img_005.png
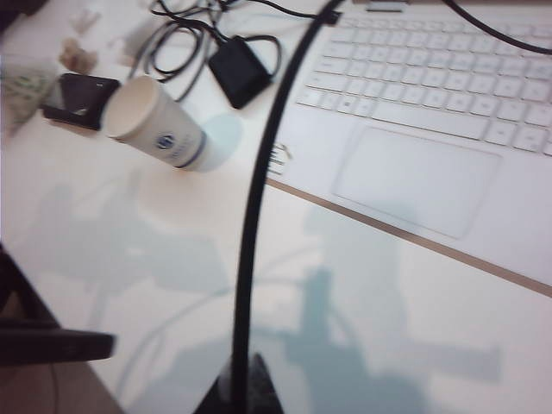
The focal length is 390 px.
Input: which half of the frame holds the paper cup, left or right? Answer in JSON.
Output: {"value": "left"}
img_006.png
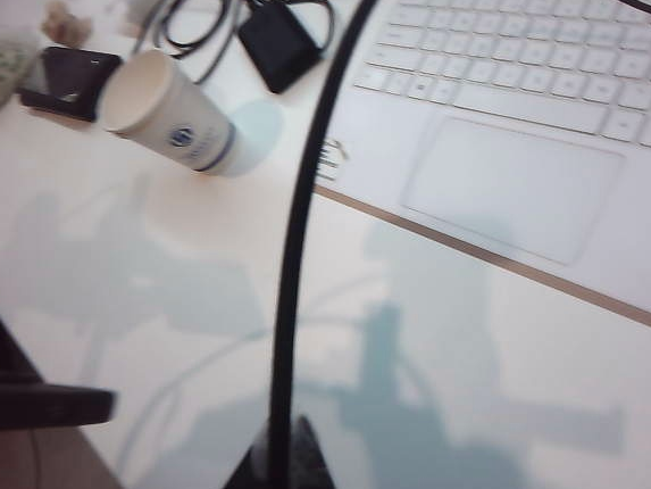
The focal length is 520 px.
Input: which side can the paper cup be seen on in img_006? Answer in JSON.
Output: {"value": "left"}
